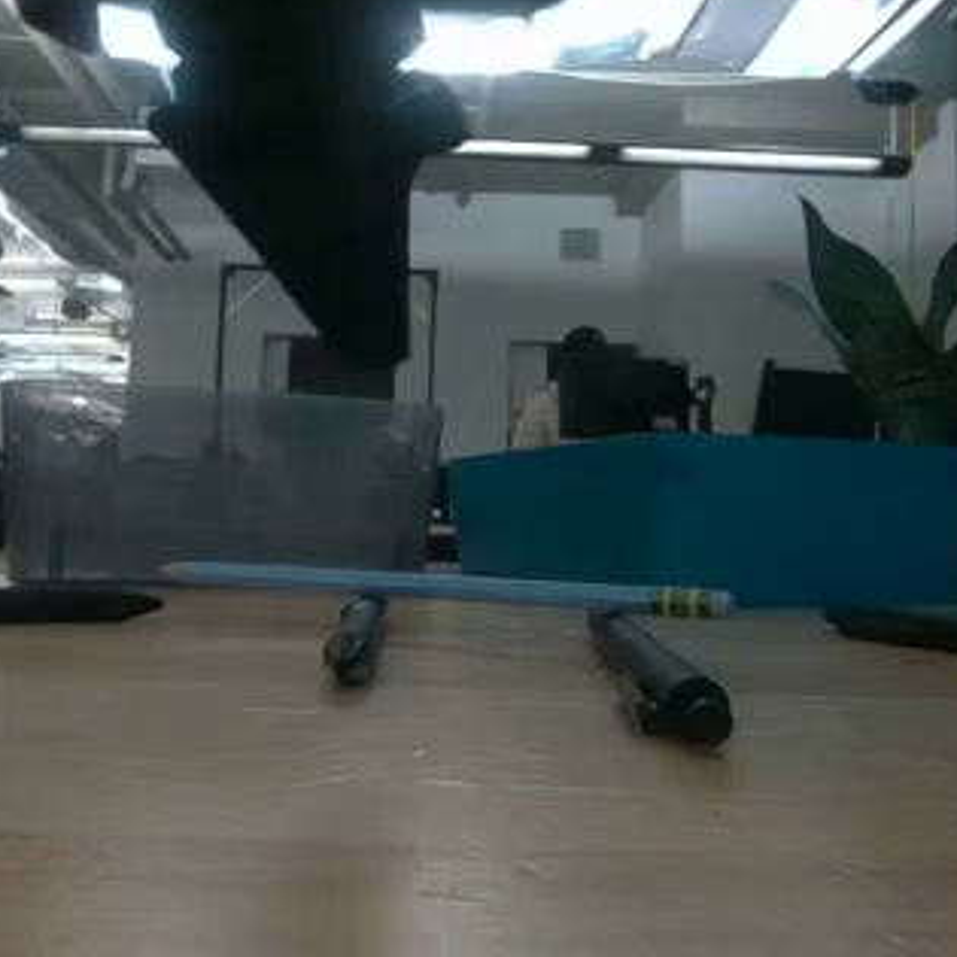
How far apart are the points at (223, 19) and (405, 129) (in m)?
0.07
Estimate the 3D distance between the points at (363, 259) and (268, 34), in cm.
5.7
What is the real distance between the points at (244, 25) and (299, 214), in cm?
4.6
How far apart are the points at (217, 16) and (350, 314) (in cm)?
7.7
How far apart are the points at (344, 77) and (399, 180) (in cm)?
5.5
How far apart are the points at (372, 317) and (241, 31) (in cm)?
7.5
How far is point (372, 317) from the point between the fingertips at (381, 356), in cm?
1.8
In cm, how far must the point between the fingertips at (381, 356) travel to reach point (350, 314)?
2.0
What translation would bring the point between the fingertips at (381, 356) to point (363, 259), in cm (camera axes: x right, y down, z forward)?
-0.4, -2.4, -2.0
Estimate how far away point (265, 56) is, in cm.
23.1
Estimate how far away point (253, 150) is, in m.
0.25
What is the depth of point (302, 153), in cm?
25.1
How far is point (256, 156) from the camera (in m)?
0.25
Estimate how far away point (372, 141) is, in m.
0.29
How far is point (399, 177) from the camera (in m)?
0.29
